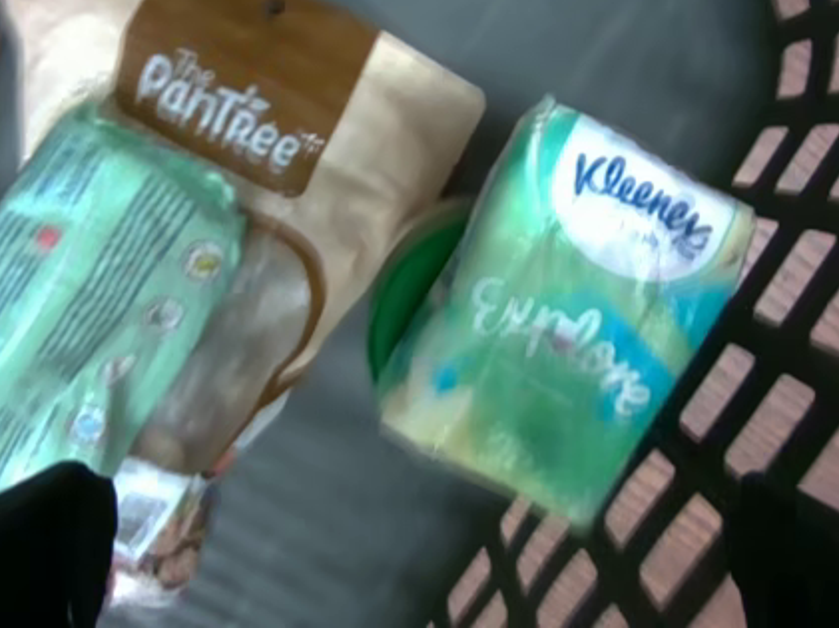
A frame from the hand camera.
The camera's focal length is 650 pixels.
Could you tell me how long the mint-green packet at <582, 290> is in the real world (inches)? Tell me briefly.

That's around 2.9 in.

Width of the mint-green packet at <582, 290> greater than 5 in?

No

